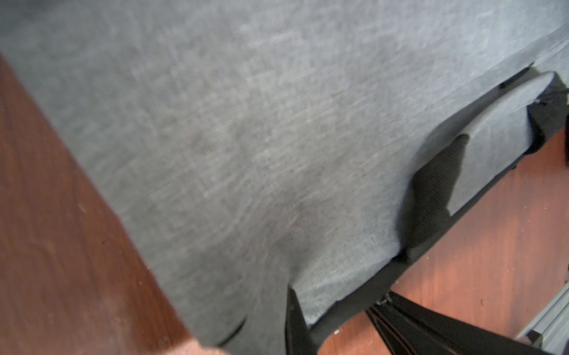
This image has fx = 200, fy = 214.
1. Estimate how far from the lens the surface at [376, 67] is. Measure in cm. Return JSON.
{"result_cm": 9.7}
2. How far is the surface at [163, 324] from me, looking through this camera in cm? Return JSON.
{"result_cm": 9.3}
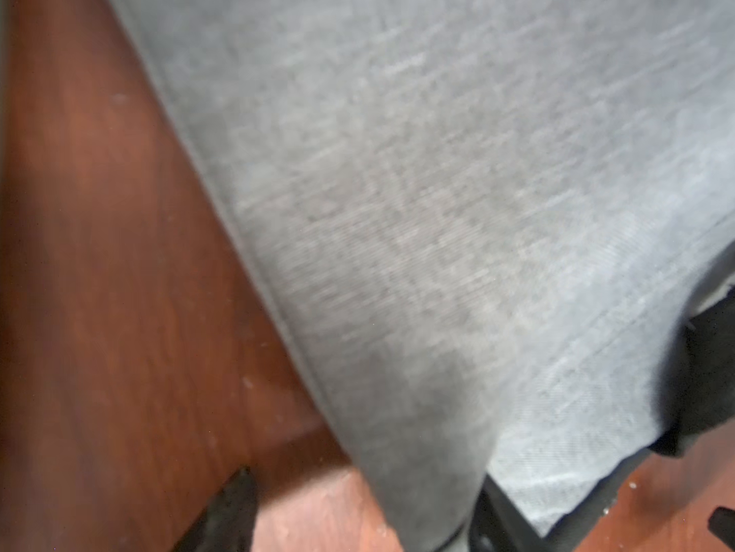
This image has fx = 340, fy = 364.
3. Estimate how far from the lens the surface at [369, 51] is. Measure in cm. Return JSON.
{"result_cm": 7.0}
4. How far is the surface at [599, 135] from me, looking through this camera in cm? Return JSON.
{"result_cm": 8.8}
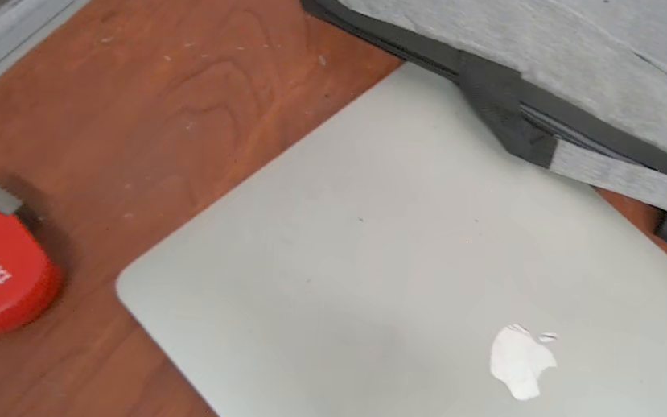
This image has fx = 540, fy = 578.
5. Estimate how far from the lens the surface at [550, 119] is. Measure in cm. Return JSON.
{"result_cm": 28.5}
6. How far is the surface at [195, 79] from me, looking through this camera in cm? Return JSON.
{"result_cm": 32.6}
